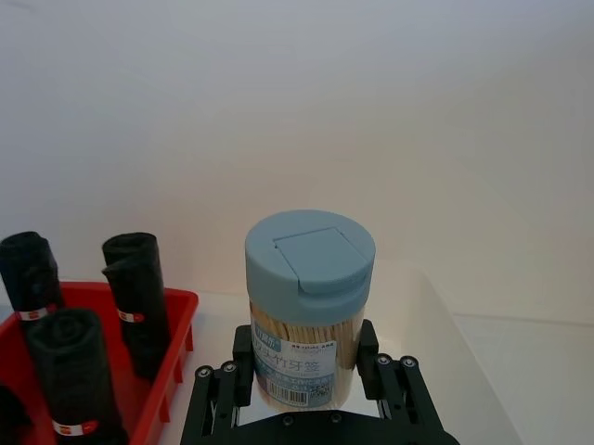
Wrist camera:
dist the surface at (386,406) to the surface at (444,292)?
Roughly 0.445 m.

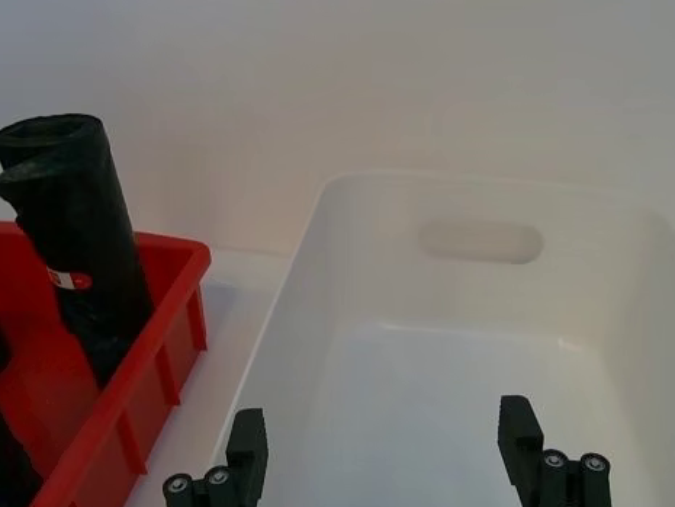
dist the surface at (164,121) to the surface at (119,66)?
Roughly 0.047 m.

